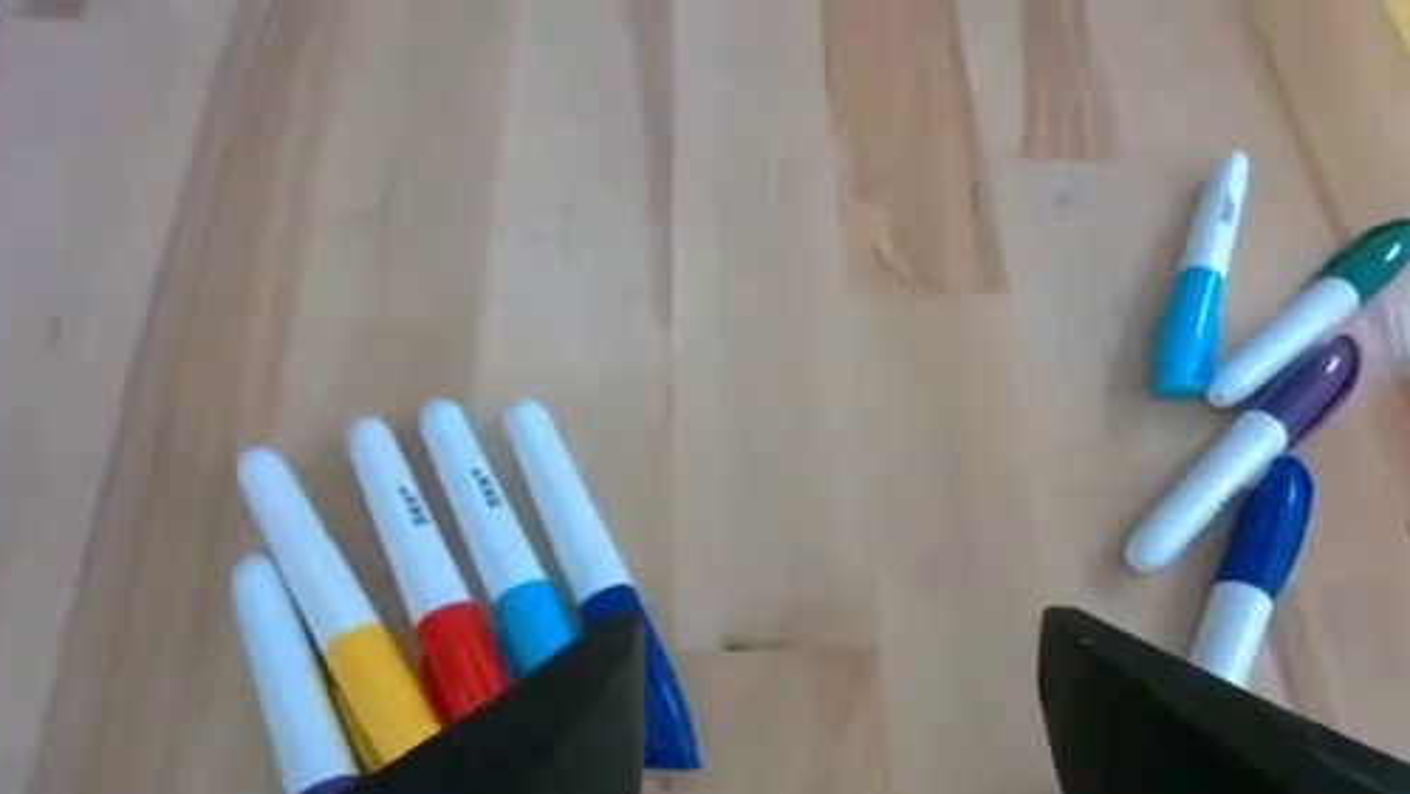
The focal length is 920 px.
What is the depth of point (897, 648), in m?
0.194
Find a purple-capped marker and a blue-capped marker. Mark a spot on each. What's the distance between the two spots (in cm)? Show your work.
Purple-capped marker: at (1318, 382), depth ≈ 22.2 cm
Blue-capped marker: at (1278, 507), depth ≈ 20.5 cm
Offset across the image ≈ 3.6 cm
Depth offset = 22.2 − 20.5 = 1.7 cm
Total distance = √(offset across the image² + depth offset²) = √(3.6² + 1.7²) = 4.0 cm
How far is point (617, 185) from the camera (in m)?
0.242
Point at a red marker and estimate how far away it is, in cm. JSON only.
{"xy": [461, 668], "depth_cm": 17.5}
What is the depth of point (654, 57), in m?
0.264
